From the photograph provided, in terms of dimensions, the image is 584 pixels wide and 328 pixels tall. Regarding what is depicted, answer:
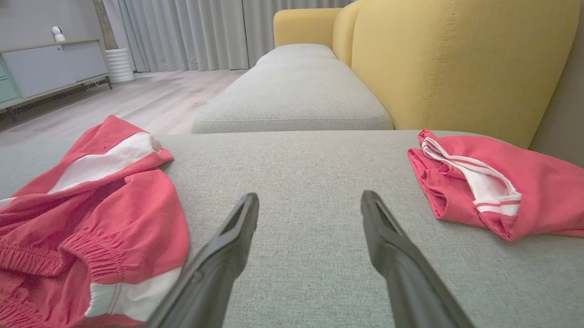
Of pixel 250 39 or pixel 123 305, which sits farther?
pixel 250 39

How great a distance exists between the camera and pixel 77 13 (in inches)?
112.52

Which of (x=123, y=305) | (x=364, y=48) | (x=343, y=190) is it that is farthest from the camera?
(x=364, y=48)

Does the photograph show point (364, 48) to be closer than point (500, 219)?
No

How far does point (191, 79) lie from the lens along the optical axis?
3.252 m

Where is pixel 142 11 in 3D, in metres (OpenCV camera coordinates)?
(-1.982, -2.029, 3.524)

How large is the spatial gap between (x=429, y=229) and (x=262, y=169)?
204mm

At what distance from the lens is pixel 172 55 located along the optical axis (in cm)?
381.8

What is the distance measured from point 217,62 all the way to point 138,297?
4.112 m

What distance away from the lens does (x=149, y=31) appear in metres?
3.647

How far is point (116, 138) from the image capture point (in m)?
0.324

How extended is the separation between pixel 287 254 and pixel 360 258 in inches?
2.43

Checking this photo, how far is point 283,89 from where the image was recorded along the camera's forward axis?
0.816 m

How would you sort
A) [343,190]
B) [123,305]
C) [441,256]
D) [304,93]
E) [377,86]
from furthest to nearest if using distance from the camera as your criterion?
1. [377,86]
2. [304,93]
3. [343,190]
4. [441,256]
5. [123,305]

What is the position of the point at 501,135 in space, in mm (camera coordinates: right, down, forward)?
(507, -70, 585)

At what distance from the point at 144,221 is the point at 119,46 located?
164.22 inches

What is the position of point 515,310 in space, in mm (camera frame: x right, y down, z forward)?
(162, 106, 164)

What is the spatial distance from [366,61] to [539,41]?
0.707m

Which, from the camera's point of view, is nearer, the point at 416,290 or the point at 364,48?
the point at 416,290

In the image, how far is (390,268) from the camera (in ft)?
0.246

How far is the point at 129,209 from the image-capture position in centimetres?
21.8

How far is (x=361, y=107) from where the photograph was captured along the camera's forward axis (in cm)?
71.1

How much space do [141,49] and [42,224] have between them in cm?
438.9
